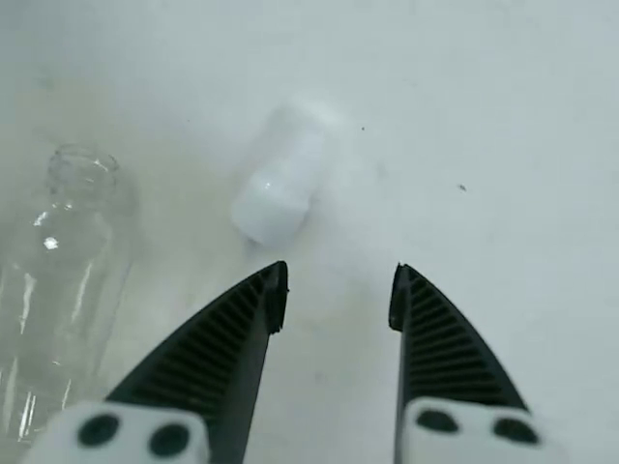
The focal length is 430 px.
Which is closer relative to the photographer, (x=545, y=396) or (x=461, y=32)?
(x=461, y=32)

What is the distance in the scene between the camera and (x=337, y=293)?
0.175 metres

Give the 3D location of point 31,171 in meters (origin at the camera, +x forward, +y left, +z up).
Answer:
(0.160, 0.105, 0.022)

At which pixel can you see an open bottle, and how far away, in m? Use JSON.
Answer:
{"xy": [63, 261], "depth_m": 0.172}

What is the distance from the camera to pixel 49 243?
17.0 centimetres

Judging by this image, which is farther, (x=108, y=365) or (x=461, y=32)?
(x=108, y=365)

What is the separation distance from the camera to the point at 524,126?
5.80 inches

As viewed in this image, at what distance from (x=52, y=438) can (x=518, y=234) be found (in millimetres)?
152

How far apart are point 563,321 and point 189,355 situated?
0.489 ft

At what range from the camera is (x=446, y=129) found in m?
0.149

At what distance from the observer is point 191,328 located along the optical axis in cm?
10.3

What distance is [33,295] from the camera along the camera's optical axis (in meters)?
0.177

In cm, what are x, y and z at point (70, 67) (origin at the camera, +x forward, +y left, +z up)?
(14.7, 8.3, 5.6)

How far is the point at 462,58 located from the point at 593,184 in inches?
2.57

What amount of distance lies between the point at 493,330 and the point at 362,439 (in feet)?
0.264

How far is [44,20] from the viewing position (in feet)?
0.465

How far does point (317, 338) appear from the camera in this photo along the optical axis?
18.3 centimetres
